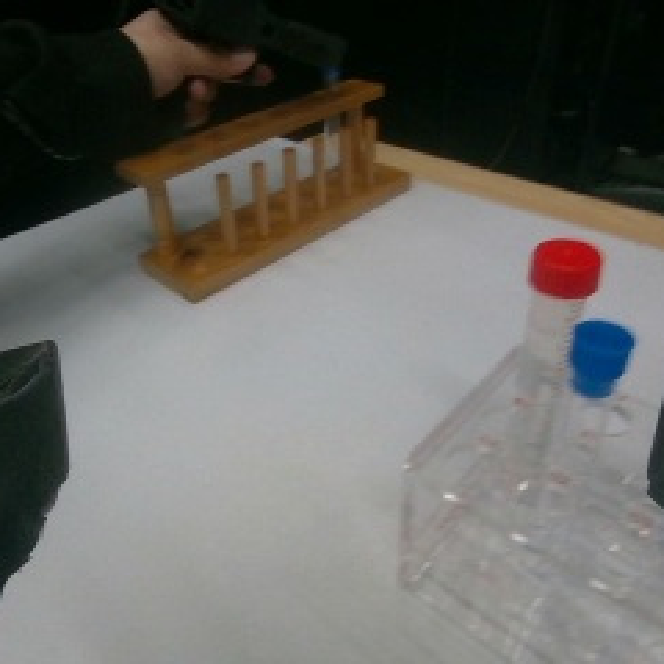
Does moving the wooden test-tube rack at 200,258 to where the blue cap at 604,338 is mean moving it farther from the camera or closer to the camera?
closer
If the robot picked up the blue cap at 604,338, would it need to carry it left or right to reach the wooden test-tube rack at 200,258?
left
